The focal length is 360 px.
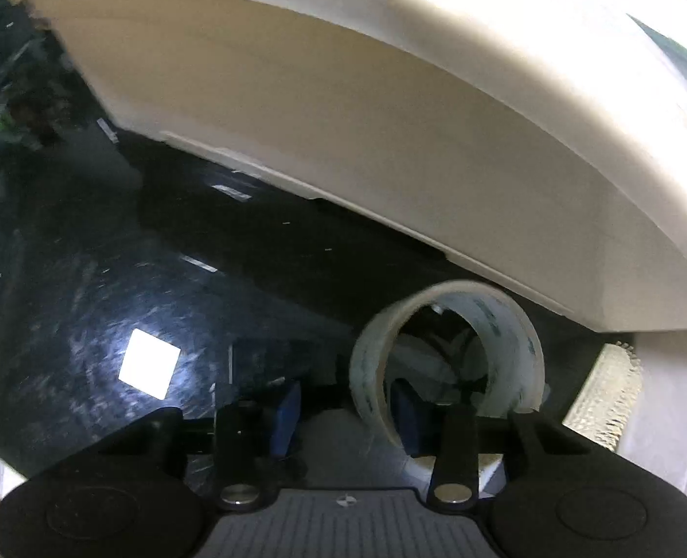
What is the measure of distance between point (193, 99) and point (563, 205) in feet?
0.513

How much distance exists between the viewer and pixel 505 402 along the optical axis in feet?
0.504

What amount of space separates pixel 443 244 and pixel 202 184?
0.134 m

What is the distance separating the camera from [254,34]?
0.088 metres

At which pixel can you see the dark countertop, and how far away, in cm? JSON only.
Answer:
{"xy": [152, 304], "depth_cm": 16.9}

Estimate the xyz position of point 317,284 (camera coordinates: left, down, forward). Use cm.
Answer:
(1.3, 0.3, 18.6)

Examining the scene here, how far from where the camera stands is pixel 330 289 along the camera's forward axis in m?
0.187

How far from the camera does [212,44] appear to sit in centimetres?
9.7

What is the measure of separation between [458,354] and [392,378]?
0.132 feet

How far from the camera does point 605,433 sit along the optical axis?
6.90 inches

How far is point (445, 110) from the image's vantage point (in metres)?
0.095

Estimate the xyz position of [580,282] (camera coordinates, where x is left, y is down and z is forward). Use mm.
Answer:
(-123, 0, 160)

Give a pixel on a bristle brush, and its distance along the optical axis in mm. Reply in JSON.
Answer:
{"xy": [606, 395], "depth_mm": 180}

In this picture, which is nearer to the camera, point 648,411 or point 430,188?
point 430,188

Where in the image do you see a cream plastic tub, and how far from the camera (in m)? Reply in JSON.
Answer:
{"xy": [397, 133], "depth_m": 0.118}

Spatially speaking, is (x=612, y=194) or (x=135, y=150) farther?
(x=135, y=150)

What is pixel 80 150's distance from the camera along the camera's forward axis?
0.175 metres

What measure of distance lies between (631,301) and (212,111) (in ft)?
0.754

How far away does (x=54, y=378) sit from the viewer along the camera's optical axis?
149 millimetres

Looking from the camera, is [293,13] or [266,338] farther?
[266,338]
